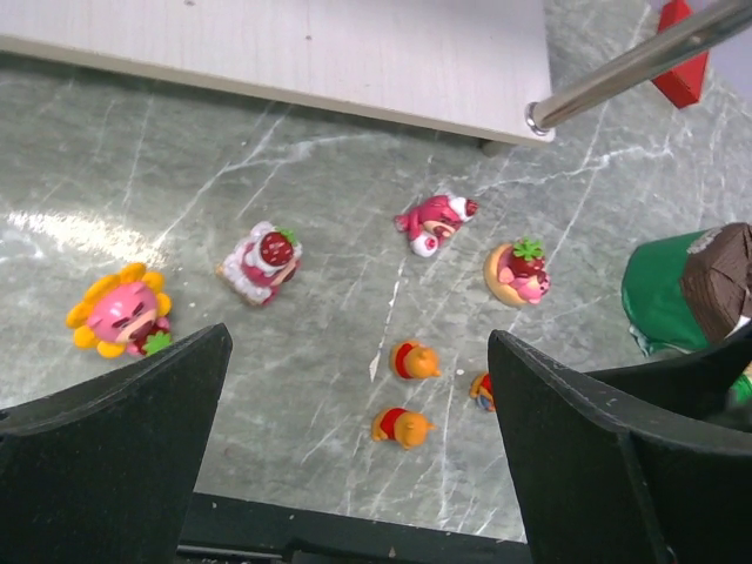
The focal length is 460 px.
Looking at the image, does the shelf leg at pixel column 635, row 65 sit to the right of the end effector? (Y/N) Y
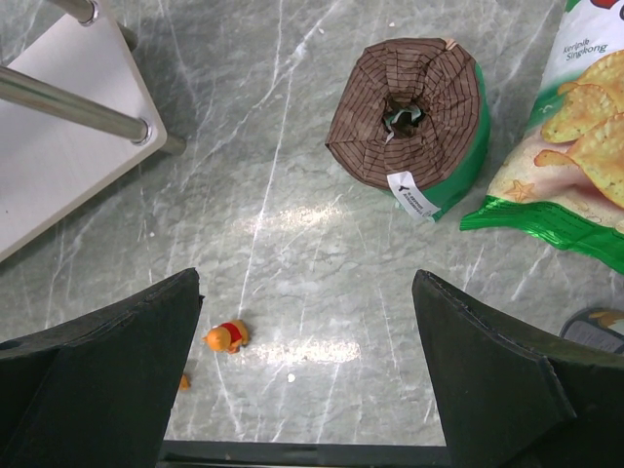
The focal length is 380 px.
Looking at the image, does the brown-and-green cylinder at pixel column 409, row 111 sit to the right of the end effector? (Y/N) Y
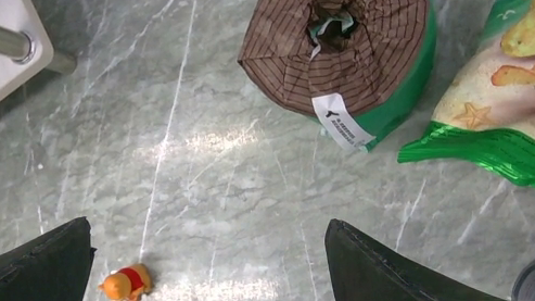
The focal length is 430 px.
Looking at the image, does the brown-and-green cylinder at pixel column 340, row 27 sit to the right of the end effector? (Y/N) Y
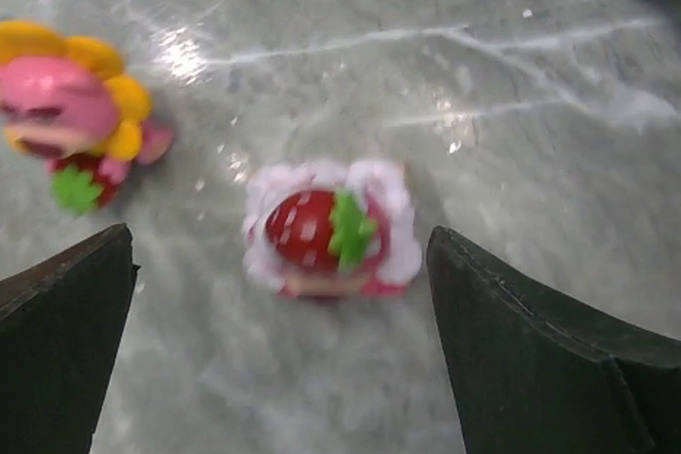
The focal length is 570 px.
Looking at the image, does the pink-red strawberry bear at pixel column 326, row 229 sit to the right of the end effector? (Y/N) Y
